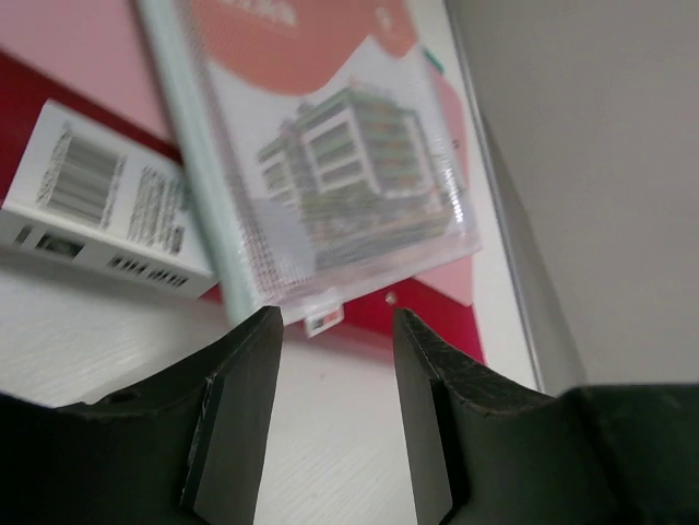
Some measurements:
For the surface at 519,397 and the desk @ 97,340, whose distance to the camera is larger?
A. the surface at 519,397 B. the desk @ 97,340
B. the desk @ 97,340
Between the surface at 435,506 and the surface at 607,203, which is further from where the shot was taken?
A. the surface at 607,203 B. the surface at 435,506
A. the surface at 607,203
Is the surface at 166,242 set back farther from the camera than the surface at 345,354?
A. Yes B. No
B. No
